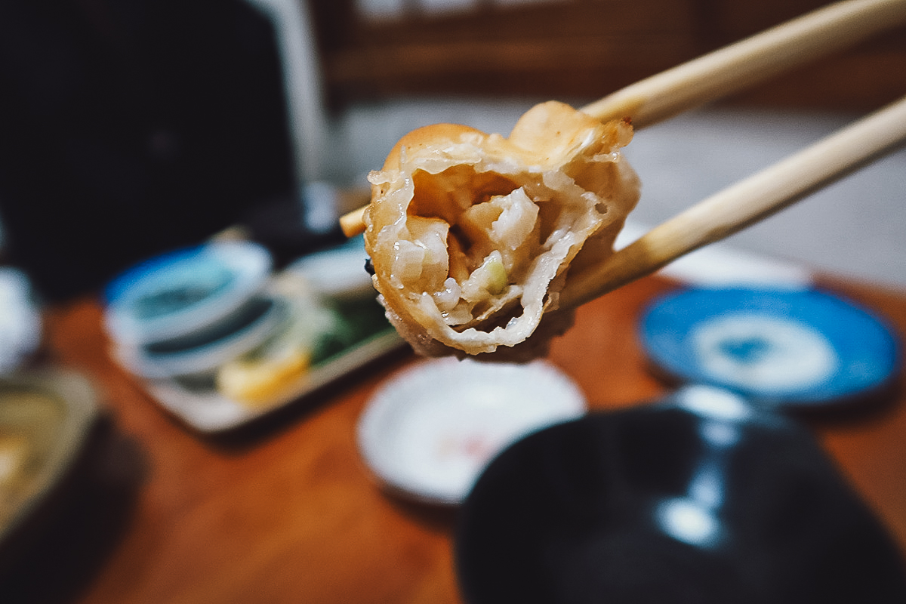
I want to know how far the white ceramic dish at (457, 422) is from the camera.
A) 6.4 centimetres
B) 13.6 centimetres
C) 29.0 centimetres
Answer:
C
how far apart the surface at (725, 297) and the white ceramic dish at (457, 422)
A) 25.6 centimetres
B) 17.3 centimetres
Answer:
B
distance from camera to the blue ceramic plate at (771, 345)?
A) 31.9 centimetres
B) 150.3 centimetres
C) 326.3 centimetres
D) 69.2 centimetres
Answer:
A
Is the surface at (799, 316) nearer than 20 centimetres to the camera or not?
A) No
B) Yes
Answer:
A
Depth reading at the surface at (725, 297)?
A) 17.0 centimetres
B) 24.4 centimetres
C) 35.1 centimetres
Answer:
C
